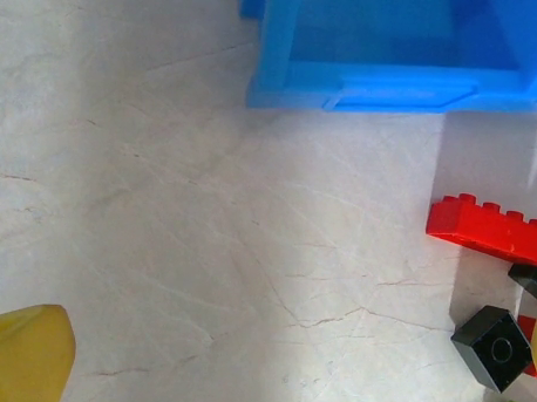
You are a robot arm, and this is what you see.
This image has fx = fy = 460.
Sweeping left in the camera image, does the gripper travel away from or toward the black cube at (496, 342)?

away from

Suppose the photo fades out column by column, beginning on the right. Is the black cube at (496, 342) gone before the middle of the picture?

yes

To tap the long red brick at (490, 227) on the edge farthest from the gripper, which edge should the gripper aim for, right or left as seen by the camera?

right

